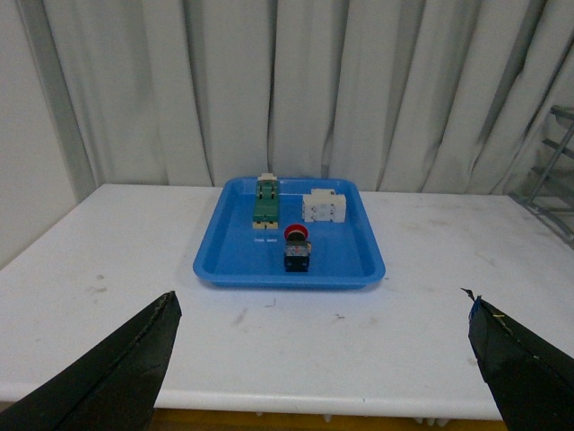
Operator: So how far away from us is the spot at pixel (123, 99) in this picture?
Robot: About 65.3 centimeters from the camera.
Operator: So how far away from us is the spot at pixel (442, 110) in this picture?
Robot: About 66.2 centimeters from the camera.
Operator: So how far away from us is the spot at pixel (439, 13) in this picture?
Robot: About 55.8 centimeters from the camera.
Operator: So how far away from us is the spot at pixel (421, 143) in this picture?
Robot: About 68.9 centimeters from the camera.
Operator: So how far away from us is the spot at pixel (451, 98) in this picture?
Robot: About 64.9 centimeters from the camera.
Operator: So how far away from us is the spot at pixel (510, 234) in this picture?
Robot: About 62.9 centimeters from the camera.
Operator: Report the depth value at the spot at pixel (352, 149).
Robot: That's 69.6 centimeters.
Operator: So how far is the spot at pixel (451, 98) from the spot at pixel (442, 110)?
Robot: It comes to 2.6 centimeters.
